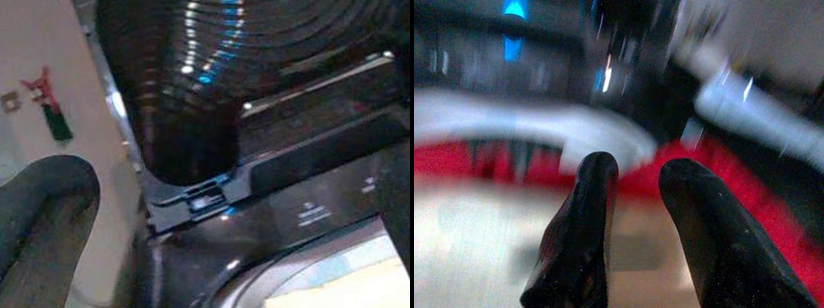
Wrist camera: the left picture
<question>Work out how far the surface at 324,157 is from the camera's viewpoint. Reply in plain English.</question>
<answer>609 mm.</answer>
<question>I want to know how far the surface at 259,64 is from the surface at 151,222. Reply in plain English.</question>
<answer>Roughly 249 mm.</answer>
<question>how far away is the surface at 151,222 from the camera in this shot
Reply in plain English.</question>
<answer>It's roughly 607 mm from the lens.</answer>
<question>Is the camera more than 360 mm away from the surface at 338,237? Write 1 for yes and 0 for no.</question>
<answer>1</answer>
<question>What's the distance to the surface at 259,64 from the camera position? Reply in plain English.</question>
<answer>The surface at 259,64 sits about 586 mm away.</answer>
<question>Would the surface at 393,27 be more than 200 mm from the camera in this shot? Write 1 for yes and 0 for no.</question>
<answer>1</answer>
